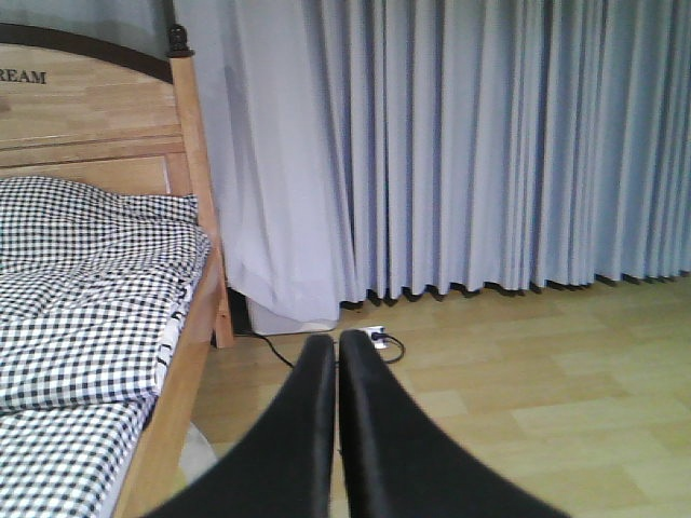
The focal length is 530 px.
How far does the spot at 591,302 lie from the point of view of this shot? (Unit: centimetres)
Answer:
216
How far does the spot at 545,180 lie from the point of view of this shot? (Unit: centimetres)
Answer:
208
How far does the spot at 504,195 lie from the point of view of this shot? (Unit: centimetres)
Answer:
212
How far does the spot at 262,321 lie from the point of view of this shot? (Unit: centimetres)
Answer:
201
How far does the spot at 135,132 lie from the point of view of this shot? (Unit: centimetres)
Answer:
171
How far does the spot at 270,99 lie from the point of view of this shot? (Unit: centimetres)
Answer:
181
